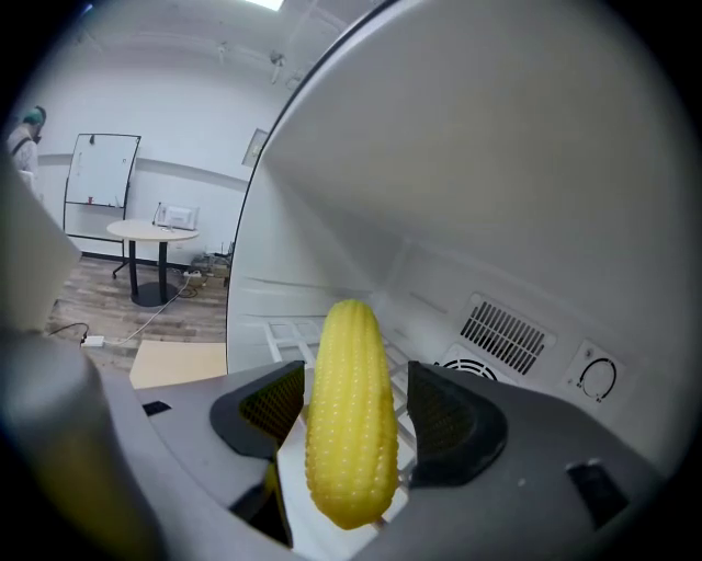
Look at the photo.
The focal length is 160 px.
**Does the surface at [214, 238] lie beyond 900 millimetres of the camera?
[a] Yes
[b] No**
a

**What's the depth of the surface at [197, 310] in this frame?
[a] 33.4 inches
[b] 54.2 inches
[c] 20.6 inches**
b

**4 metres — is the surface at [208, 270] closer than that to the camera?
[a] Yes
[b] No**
a

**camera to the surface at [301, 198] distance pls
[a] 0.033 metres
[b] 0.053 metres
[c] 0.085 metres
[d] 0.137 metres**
d

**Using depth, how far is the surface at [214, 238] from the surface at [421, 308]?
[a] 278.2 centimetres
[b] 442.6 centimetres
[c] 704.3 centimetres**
a

